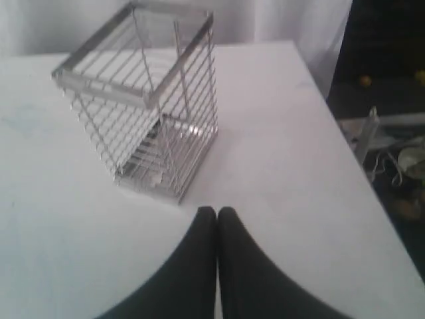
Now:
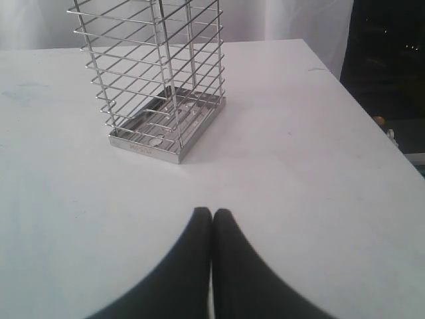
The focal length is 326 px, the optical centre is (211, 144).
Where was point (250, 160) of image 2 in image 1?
[240, 202]
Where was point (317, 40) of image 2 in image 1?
[306, 38]
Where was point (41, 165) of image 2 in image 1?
[54, 208]
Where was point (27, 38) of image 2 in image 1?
[12, 38]
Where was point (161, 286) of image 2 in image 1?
on the gripper
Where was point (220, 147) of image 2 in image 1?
[214, 186]
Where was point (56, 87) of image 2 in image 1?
[52, 104]
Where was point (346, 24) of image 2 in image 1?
[335, 24]
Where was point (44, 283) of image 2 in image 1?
out of view
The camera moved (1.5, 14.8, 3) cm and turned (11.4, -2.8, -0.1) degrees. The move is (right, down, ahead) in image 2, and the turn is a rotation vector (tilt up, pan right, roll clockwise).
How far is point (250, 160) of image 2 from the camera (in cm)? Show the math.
Same point in image 1: (240, 202)
Lens distortion: small
Corrected for the turn = (240, 202) rotated by (-11.4, 2.8, 0.1) degrees = (258, 273)
Disparity in y = 273 - 160 = 113 px
Pixels from centre = 273 - 144 = 129 px
Depth = (focal length * move down - pixels from centre * move ahead) / disparity = (326 * 14.8 - 129 * 3) / 113 = (4824.8 - 387) / 113 = 4437.8 / 113 = 39.3 cm
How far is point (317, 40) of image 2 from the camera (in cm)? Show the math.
Same point in image 1: (306, 38)
Lens distortion: small
Corrected for the turn = (306, 38) rotated by (-11.4, 2.8, 0.1) degrees = (319, 105)
Disparity in y = 105 - 40 = 65 px
Pixels from centre = 105 - 144 = -39 px
Depth = (focal length * move down - pixels from centre * move ahead) / disparity = (326 * 14.8 - (-39) * 3) / 65 = (4824.8 - (-117)) / 65 = 4941.8 / 65 = 76.0 cm
